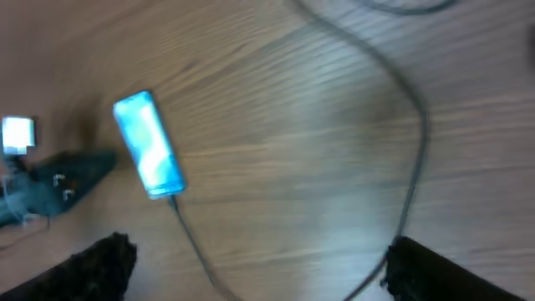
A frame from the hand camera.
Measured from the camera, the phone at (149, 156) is 41.6 cm away.
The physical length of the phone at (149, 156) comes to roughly 15.9 cm.
